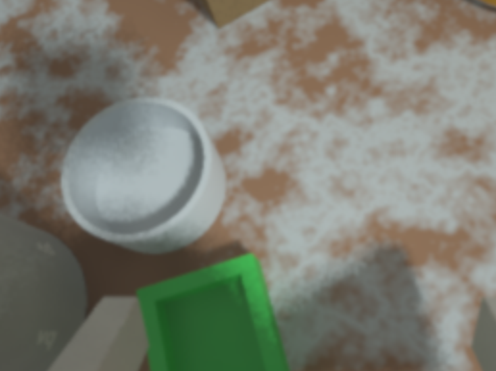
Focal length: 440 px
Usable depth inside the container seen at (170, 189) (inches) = 0.7
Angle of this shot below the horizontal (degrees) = 65
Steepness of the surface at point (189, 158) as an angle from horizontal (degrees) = 0
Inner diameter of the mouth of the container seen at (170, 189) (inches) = 1.9
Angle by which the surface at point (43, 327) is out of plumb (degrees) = 0
